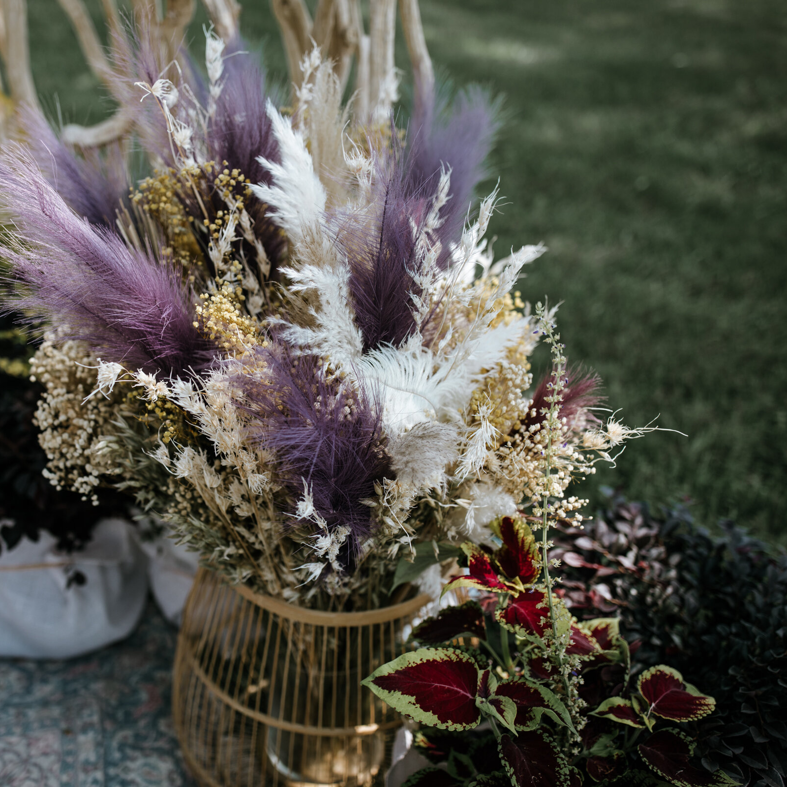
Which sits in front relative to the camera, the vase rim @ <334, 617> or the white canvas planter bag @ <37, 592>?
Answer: The vase rim
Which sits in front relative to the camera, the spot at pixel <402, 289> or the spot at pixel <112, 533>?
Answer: The spot at pixel <402, 289>
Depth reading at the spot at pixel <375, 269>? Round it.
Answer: 0.78 meters
